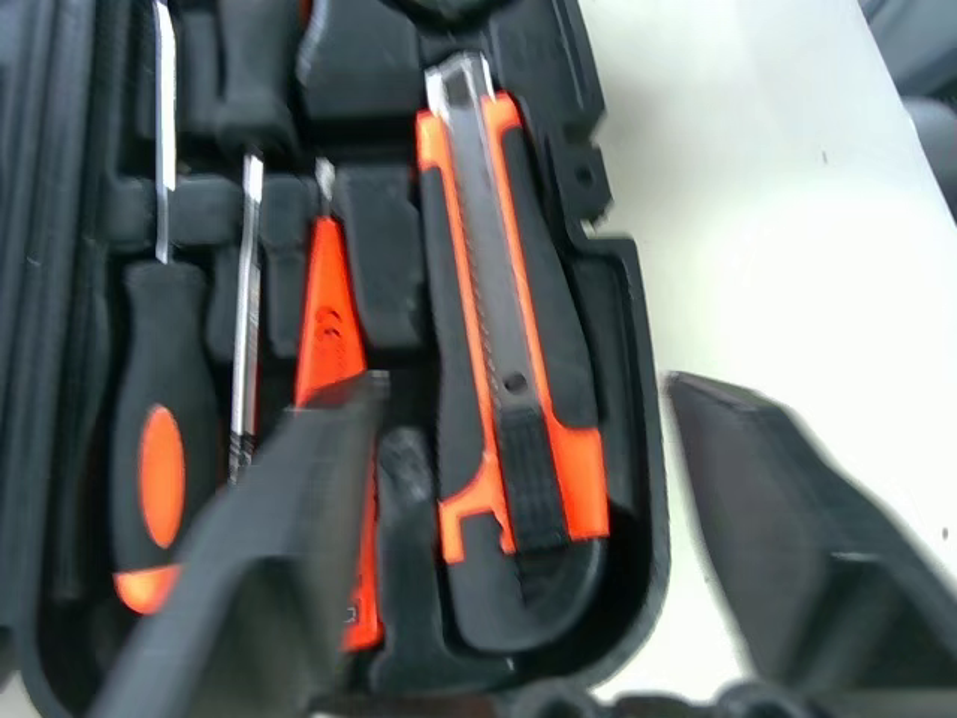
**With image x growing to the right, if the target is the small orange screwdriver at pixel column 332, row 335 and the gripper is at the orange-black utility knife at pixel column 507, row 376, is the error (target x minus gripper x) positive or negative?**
Negative

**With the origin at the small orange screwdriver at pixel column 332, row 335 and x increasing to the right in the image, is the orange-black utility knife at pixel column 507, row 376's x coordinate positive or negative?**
Positive

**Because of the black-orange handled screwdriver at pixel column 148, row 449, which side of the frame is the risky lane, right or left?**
Left

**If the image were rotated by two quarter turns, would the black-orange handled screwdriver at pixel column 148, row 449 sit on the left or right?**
Right

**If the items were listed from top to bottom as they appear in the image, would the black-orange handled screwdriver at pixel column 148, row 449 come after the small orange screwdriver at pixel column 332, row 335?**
Yes

